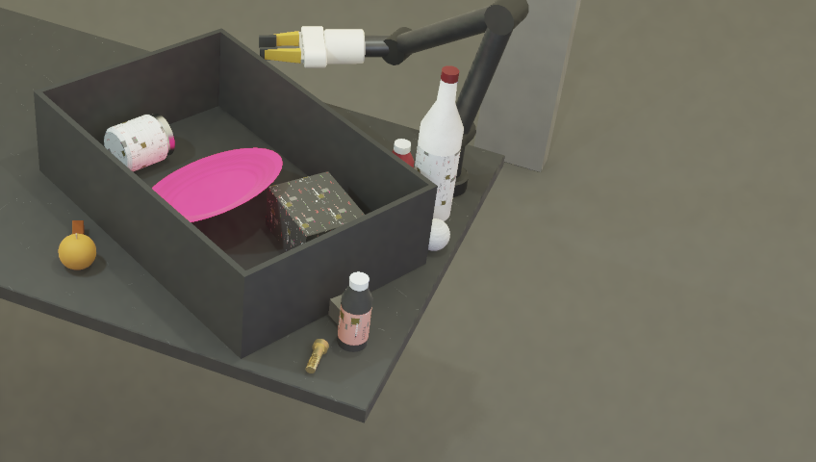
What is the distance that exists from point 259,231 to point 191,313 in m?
0.238

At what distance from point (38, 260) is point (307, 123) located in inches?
21.07

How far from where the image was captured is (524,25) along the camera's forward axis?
3.611m

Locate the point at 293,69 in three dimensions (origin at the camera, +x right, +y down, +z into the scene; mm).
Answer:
(-354, -500, 4157)

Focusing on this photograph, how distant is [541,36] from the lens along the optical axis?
361.2 centimetres

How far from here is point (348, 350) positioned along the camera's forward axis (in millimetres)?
2139

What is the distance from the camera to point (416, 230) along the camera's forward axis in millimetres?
2253

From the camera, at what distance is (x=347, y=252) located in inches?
84.57

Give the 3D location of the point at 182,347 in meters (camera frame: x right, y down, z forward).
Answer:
(-0.355, 0.184, 2.107)

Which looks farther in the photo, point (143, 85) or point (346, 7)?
point (346, 7)

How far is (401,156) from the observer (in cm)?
239.5

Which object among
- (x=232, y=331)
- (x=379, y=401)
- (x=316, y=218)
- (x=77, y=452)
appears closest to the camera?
(x=232, y=331)

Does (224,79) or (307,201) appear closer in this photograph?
(307,201)

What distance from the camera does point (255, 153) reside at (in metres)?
2.421

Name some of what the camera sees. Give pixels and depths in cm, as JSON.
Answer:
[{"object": "bolt", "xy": [317, 354], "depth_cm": 209.8}, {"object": "box", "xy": [308, 209], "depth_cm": 227.4}]

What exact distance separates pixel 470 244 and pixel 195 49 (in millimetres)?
1260

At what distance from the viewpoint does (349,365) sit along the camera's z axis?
2116 mm

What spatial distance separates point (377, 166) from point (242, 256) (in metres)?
0.278
